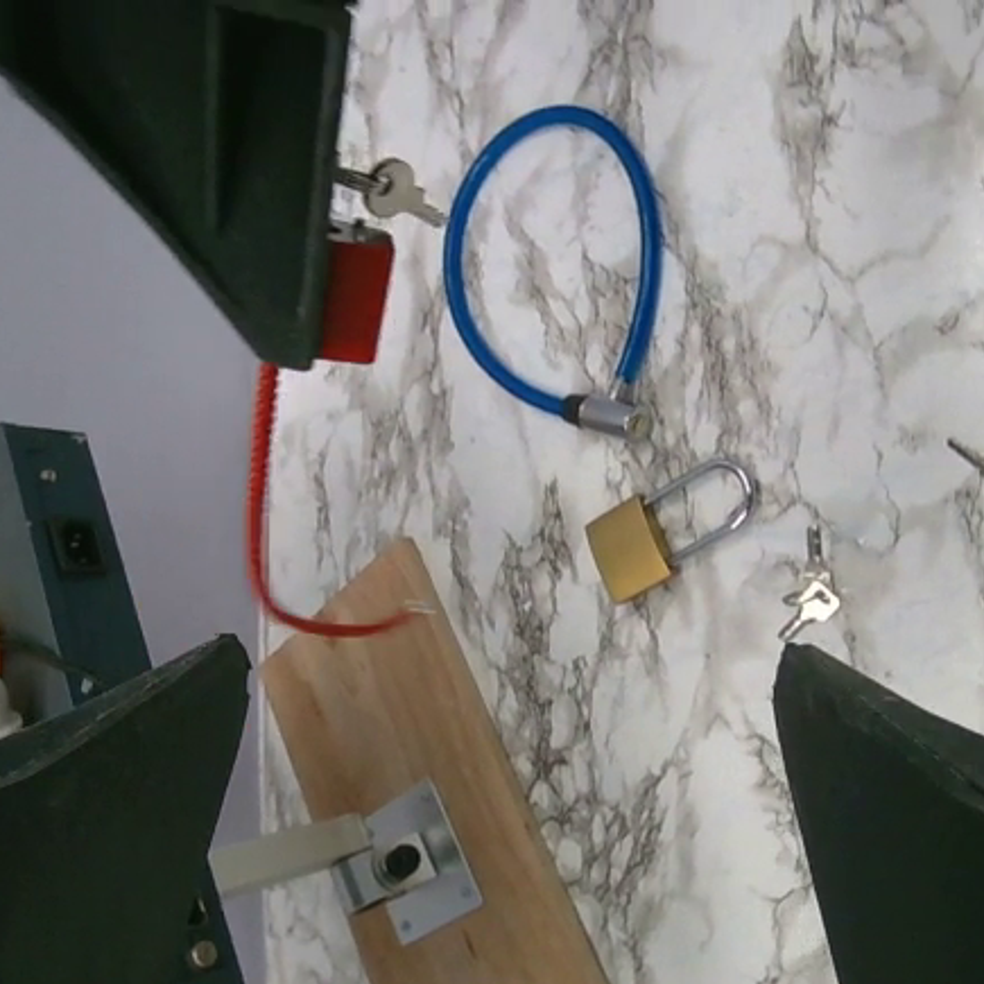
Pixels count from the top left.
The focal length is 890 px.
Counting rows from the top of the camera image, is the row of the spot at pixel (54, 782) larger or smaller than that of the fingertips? larger
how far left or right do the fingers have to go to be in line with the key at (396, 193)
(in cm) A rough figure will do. 3 left
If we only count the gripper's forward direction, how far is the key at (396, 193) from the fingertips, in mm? 119
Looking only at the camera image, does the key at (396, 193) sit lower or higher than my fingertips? higher
